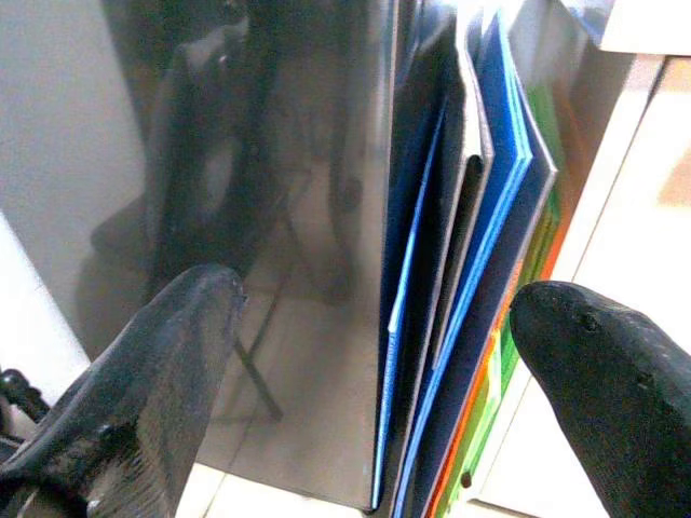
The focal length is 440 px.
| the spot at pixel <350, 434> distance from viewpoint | 60.4 centimetres |
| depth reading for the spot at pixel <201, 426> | 7.8 centimetres |
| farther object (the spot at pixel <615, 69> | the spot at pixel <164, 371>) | the spot at pixel <615, 69> |
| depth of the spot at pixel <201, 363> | 7.8 centimetres |
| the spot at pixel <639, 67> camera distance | 27.3 centimetres |
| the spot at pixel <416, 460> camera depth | 55.3 centimetres |
